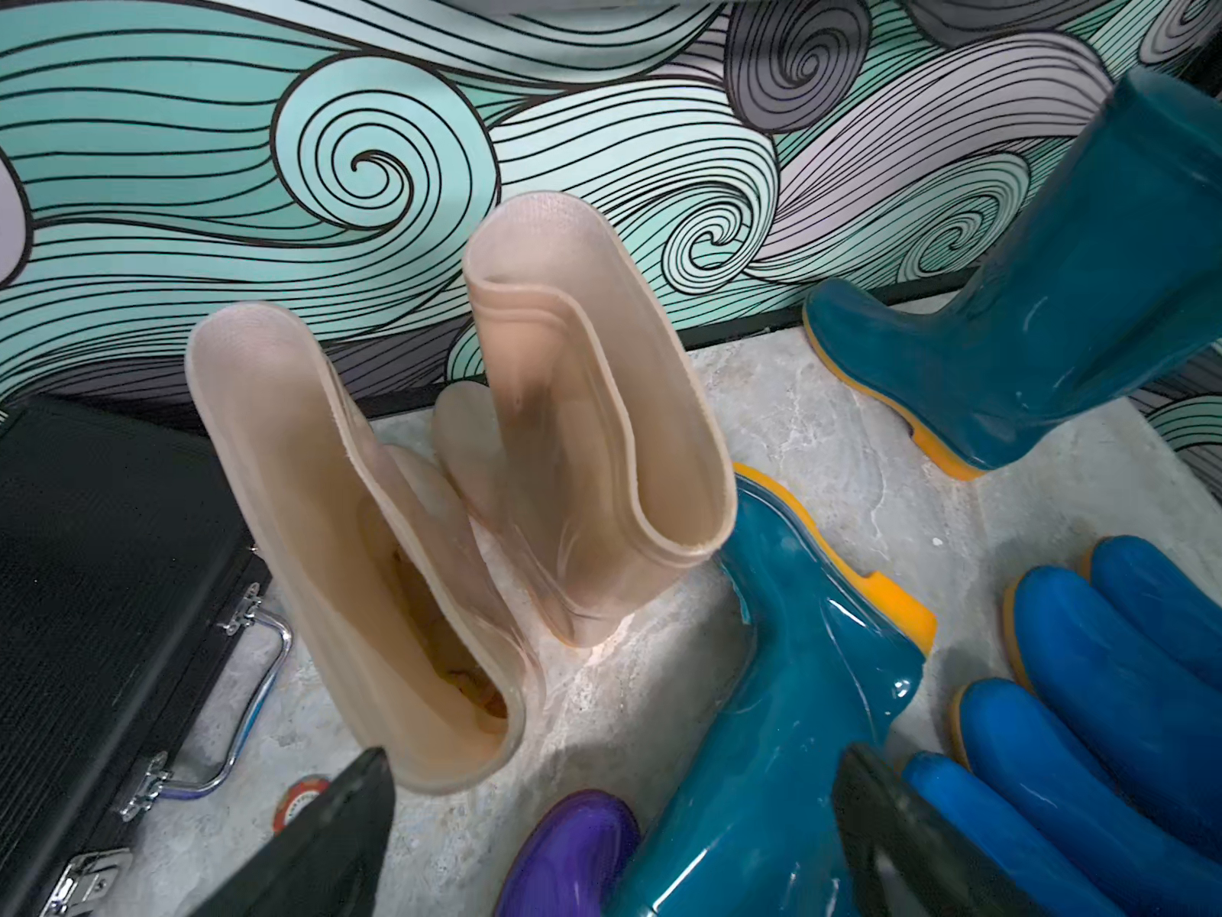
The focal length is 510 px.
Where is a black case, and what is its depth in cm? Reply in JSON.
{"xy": [77, 565], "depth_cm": 33.5}
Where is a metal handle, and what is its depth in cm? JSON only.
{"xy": [153, 788], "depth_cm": 31.5}
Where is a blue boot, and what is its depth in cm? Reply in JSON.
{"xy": [739, 851], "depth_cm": 29.4}
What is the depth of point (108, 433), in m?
0.38
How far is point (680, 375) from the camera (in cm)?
18.6
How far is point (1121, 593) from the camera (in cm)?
42.6
